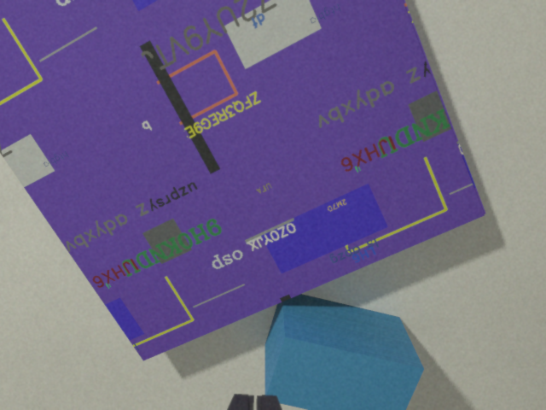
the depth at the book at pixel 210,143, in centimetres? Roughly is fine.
18 centimetres
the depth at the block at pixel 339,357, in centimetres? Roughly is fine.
19 centimetres
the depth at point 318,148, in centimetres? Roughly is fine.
19 centimetres
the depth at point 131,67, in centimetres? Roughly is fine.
17 centimetres
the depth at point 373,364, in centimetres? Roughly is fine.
19 centimetres
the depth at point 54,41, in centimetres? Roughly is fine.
17 centimetres
